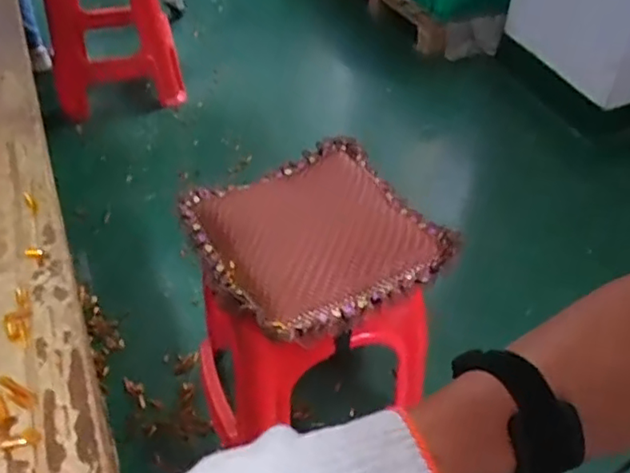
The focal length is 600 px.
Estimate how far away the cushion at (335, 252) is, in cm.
89.5
